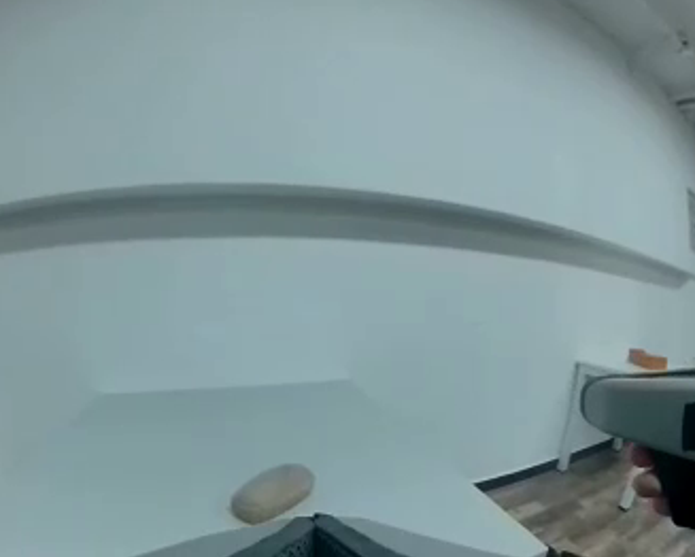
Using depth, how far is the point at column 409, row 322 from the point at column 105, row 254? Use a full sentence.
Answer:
Between the point at column 409, row 322 and the point at column 105, row 254, the distance is 124.5 cm.
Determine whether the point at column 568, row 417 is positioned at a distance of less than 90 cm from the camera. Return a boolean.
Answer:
False
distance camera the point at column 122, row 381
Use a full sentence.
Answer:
The range from the camera to the point at column 122, row 381 is 100.7 cm.
